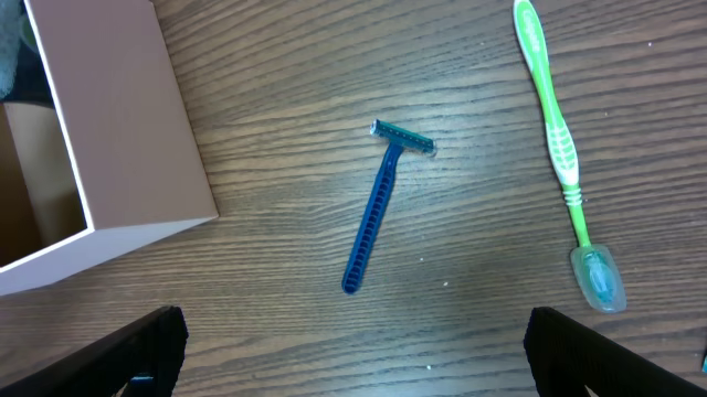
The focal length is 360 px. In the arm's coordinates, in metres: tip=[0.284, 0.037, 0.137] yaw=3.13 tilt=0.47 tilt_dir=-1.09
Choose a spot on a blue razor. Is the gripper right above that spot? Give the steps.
Blue razor: at (381, 210)
Where the gripper would land: (403, 246)
Offset right in the picture ≈ -0.015 m
Offset up in the picture ≈ 0.025 m
Picture right, in the arm's axes = (cos(yaw), sin(yaw)) = (cos(3.13), sin(3.13)) = (-1.000, 0.012)
Picture up, in the arm's axes = (-sin(yaw), cos(yaw)) = (-0.012, -1.000)
Move = offset right × picture right + offset up × picture up = -0.015 × (-1.000, 0.012) + 0.025 × (-0.012, -1.000) = (0.015, -0.025) m
Goal = tip + move = (0.284, 0.037) + (0.015, -0.025) = (0.299, 0.012) m
Distance to move = √(0.015² + (-0.025)²) = 0.029 m
Lined up (within 0.02 m)? 0.029 ≥ 0.02, so no
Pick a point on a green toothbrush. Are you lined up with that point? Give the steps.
Green toothbrush: at (558, 137)
Where the gripper would land: (403, 246)
Offset right in the picture ≈ 0.088 m
Offset up in the picture ≈ 0.069 m
Picture right, in the arm's axes = (cos(yaw), sin(yaw)) = (cos(3.13), sin(3.13)) = (-1.000, 0.012)
Picture up, in the arm's axes = (-sin(yaw), cos(yaw)) = (-0.012, -1.000)
Move = offset right × picture right + offset up × picture up = 0.088 × (-1.000, 0.012) + 0.069 × (-0.012, -1.000) = (-0.089, -0.068) m
Goal = tip + move = (0.284, 0.037) + (-0.089, -0.068) = (0.195, -0.031) m
Distance to move = √((-0.089)² + (-0.068)²) = 0.112 m
Lined up (within 0.02 m)? 0.112 ≥ 0.02, so no
